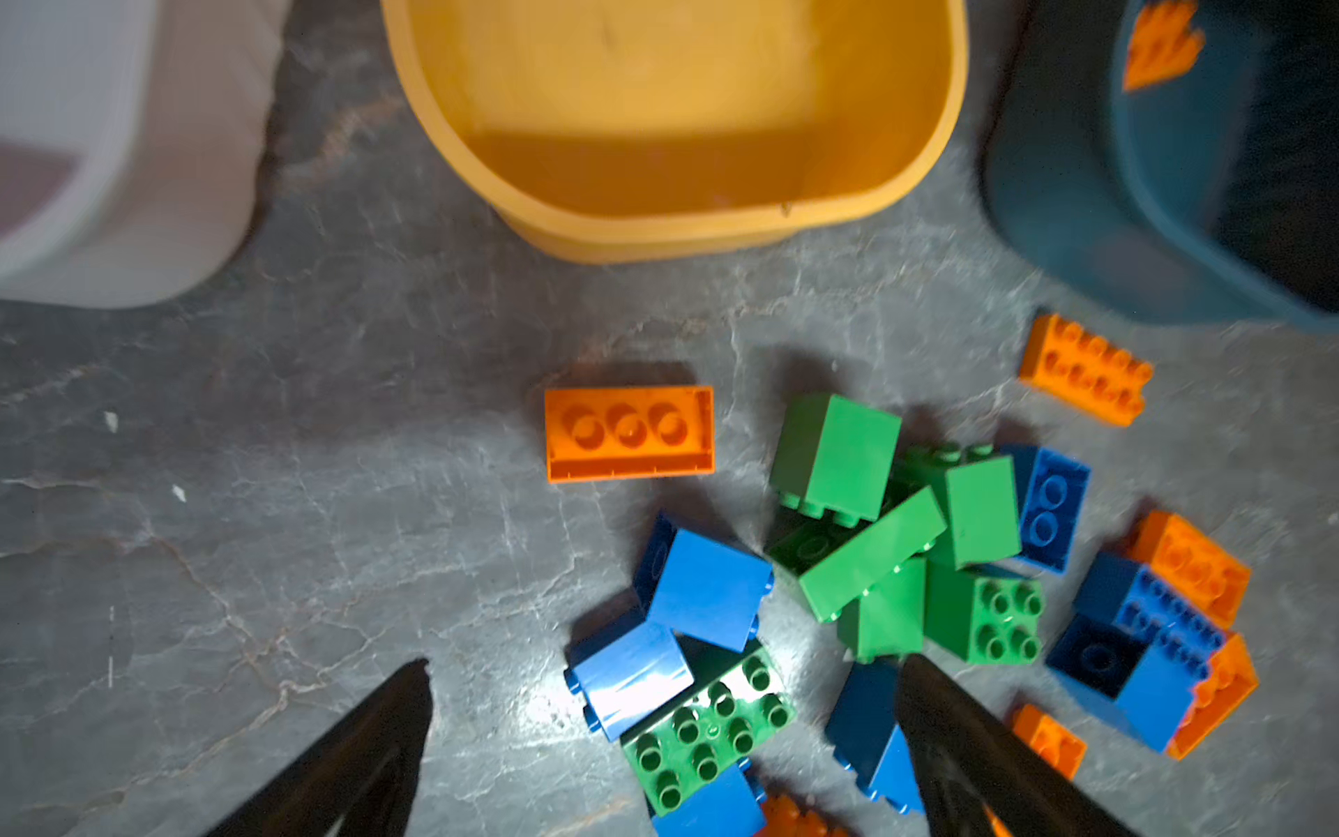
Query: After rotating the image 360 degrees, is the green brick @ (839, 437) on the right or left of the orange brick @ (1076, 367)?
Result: left
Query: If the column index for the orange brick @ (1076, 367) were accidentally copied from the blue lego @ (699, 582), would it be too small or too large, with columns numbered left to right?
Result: too small
